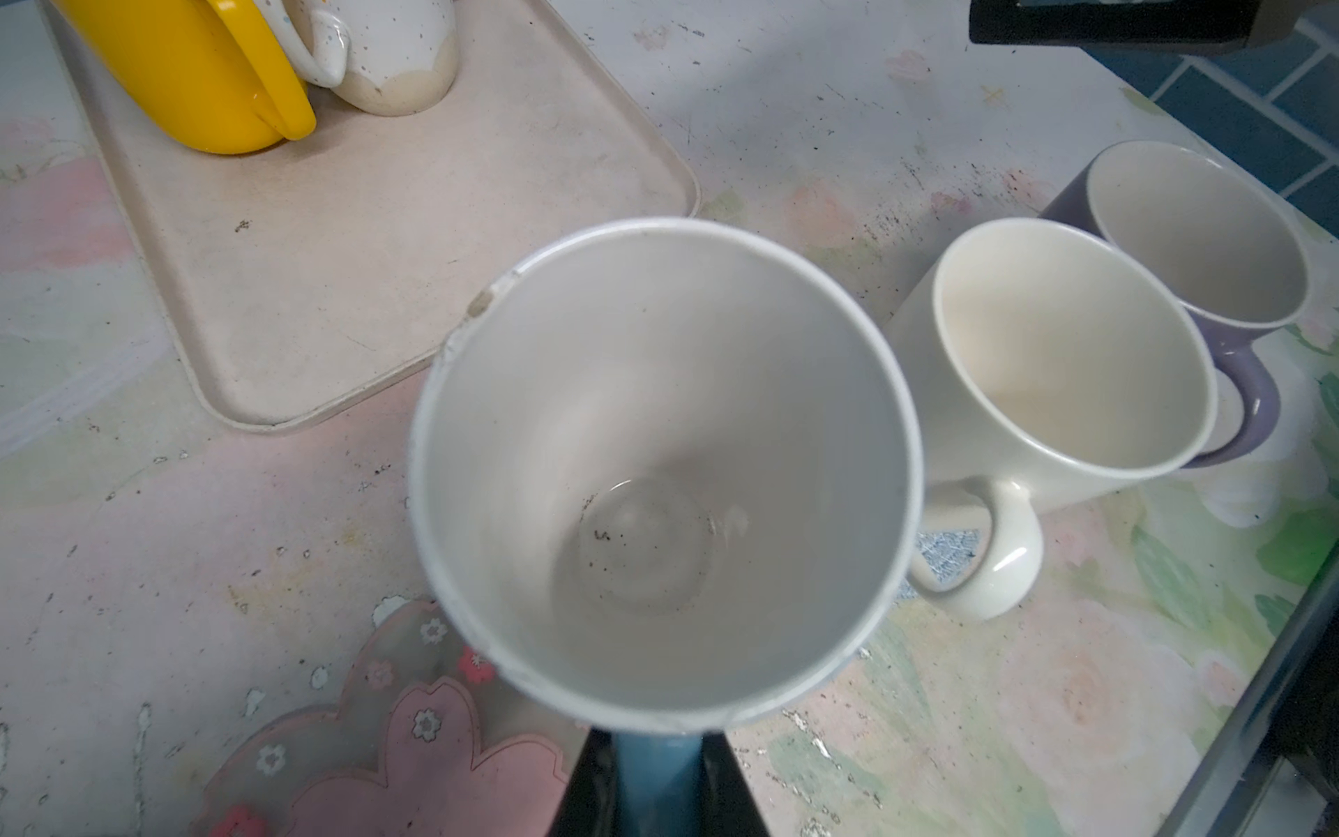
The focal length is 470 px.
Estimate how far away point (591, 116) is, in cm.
30.4
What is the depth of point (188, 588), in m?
0.190
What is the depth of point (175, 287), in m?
0.233
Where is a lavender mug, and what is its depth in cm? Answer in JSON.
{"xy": [1178, 210], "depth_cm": 20.5}
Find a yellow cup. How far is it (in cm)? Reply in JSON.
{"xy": [192, 56], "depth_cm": 21.8}
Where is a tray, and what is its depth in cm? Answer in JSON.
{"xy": [323, 251], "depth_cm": 24.8}
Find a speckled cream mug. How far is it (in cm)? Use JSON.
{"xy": [379, 50], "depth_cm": 24.7}
